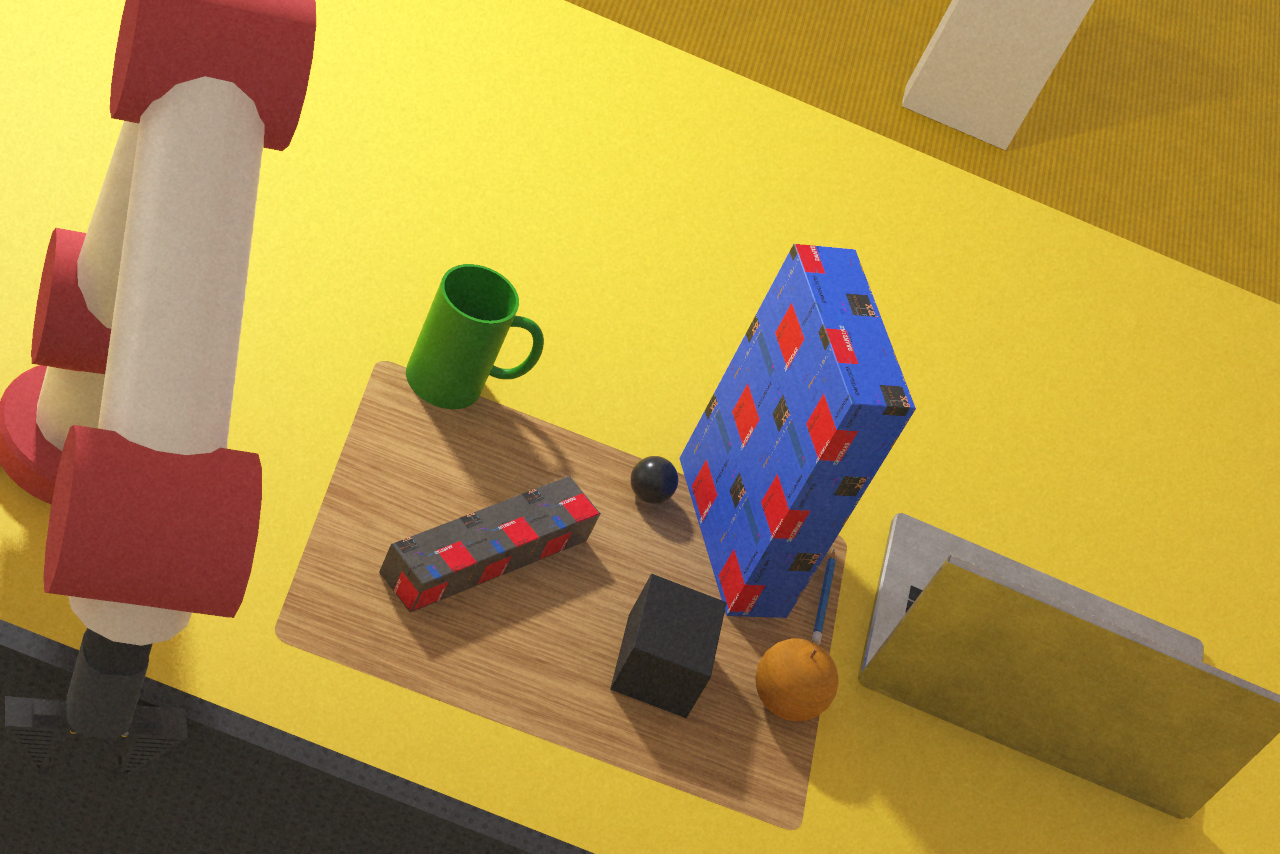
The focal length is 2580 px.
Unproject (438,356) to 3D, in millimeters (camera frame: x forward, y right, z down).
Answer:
(2256, -177, -62)

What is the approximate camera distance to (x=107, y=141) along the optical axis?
93.59 inches

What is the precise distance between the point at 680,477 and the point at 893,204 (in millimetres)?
528

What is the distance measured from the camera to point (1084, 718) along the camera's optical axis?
219.2cm

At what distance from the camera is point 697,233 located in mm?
2579

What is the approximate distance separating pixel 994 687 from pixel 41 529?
2.637 ft

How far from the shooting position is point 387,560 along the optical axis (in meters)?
2.127

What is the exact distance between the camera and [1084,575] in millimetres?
2436

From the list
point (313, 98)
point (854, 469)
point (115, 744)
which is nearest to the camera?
point (115, 744)

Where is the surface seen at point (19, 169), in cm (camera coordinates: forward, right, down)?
(231.4, -55.8, -23.1)

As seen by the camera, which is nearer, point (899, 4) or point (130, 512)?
point (130, 512)

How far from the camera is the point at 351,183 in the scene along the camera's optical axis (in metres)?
2.453

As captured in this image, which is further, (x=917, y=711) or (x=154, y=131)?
(x=917, y=711)

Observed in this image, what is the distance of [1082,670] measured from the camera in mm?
2144

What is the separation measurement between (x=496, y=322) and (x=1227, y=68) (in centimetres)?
302.5

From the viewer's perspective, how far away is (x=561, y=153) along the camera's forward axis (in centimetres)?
259.0

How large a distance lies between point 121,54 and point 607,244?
87.1cm

